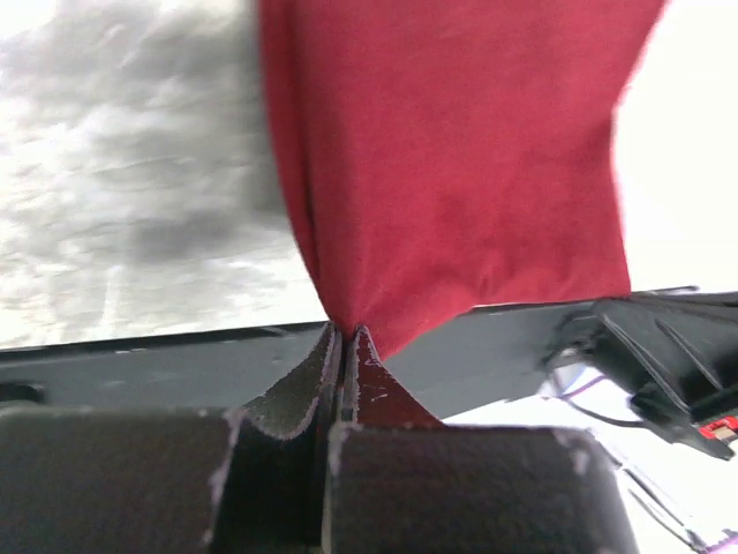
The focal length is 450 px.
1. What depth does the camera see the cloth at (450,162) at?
222 millimeters
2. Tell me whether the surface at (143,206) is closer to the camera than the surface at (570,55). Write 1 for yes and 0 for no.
1
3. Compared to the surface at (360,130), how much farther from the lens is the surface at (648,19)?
61 millimeters
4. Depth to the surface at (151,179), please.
158 millimeters
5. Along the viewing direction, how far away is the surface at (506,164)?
244 millimeters
